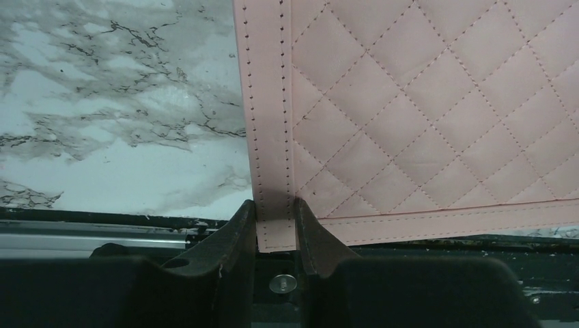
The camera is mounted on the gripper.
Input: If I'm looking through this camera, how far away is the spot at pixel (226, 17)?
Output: The depth is 0.193 metres.
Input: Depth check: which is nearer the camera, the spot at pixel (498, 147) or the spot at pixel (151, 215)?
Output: Going with the spot at pixel (498, 147).
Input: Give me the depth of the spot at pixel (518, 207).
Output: Estimated at 0.165 metres.
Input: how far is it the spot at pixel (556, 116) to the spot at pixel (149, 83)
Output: Roughly 0.240 metres in a straight line.
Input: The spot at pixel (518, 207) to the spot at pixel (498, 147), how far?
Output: About 0.048 metres.
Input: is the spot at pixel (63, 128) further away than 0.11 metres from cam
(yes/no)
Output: Yes
